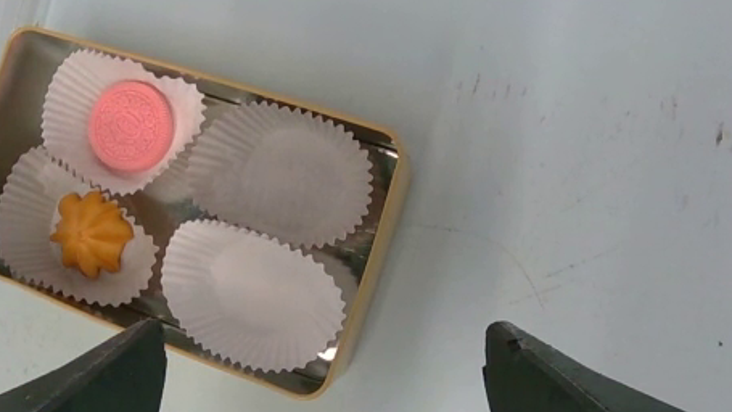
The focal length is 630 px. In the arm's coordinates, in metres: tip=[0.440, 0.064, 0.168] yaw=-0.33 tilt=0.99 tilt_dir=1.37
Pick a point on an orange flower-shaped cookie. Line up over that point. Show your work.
Orange flower-shaped cookie: pixel (92, 234)
Where the gripper would land: (388, 326)
Gap right in the picture ≈ -0.141 m
Gap up in the picture ≈ 0.046 m
Picture right, in the arm's axes = (cos(yaw), sin(yaw)) = (cos(-0.33), sin(-0.33)) = (0.946, -0.324)
Picture up, in the arm's axes = (-sin(yaw), cos(yaw)) = (0.324, 0.946)
Move = gap right * picture right + gap up * picture up = -0.141 * (0.946, -0.324) + 0.046 * (0.324, 0.946) = (-0.118, 0.089) m
New position = tip + move = (0.440, 0.064) + (-0.118, 0.089) = (0.322, 0.153) m
Distance to move = sqrt((-0.118)^2 + 0.089^2) = 0.148 m
Already lined up (within 0.02 m)? 0.148 >= 0.02, so no
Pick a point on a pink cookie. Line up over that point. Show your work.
Pink cookie: pixel (132, 118)
Where the gripper would land: (388, 326)
Gap right in the picture ≈ -0.115 m
Gap up in the picture ≈ 0.098 m
Picture right, in the arm's axes = (cos(yaw), sin(yaw)) = (cos(-0.33), sin(-0.33)) = (0.946, -0.324)
Picture up, in the arm's axes = (-sin(yaw), cos(yaw)) = (0.324, 0.946)
Move = gap right * picture right + gap up * picture up = -0.115 * (0.946, -0.324) + 0.098 * (0.324, 0.946) = (-0.077, 0.130) m
New position = tip + move = (0.440, 0.064) + (-0.077, 0.130) = (0.363, 0.194) m
Distance to move = sqrt((-0.077)^2 + 0.130^2) = 0.151 m
Already lined up (within 0.02 m)? 0.151 >= 0.02, so no
